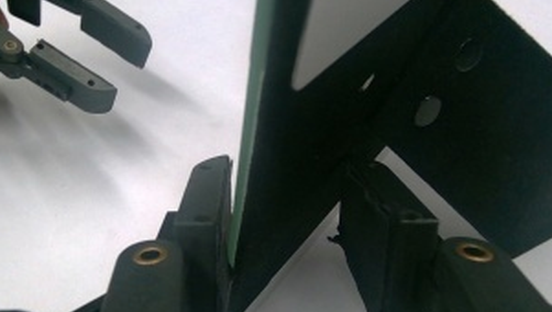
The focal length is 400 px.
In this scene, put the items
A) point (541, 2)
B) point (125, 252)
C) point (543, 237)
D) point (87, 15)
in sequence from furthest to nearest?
point (541, 2), point (87, 15), point (543, 237), point (125, 252)

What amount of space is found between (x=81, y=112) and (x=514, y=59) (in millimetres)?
235

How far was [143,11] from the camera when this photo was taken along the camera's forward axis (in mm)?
341

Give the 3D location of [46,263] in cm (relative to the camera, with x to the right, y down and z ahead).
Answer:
(-10.4, 4.9, 17.3)

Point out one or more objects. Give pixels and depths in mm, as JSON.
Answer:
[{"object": "black stand", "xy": [507, 133], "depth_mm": 120}]

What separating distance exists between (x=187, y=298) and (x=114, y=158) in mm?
172

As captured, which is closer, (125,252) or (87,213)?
(125,252)

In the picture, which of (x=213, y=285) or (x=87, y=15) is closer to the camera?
(x=213, y=285)

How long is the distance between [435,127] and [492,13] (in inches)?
1.21

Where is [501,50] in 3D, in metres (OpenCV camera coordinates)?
(0.055, -0.026, 0.101)

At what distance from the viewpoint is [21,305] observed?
159 mm

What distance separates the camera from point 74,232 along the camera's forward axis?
184mm

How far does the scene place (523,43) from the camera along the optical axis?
10.1cm

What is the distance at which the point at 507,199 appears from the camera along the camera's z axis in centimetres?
14.0

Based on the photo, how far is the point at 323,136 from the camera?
85 mm

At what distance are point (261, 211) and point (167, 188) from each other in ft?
0.429

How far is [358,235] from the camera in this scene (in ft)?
0.283

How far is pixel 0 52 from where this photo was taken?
0.177 metres
